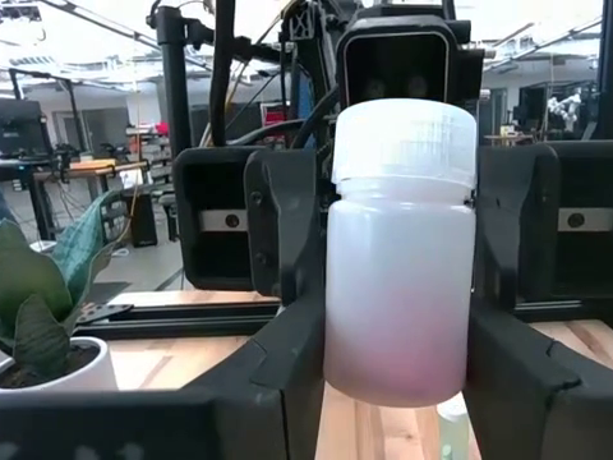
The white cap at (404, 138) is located 47 millimeters from the end effector's fingertips.
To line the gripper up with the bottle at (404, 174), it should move 0 millimeters to the right and 39 millimeters up.
